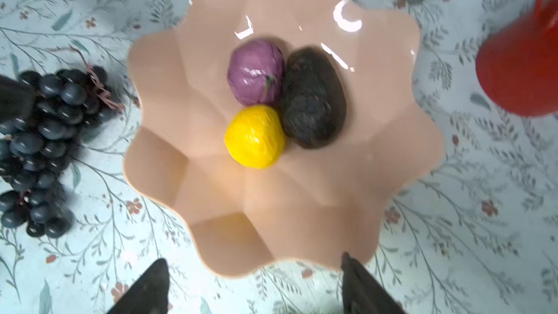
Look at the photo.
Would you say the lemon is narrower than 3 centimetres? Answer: no
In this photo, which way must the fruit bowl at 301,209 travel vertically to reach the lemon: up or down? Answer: up
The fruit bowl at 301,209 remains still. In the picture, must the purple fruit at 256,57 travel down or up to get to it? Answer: down
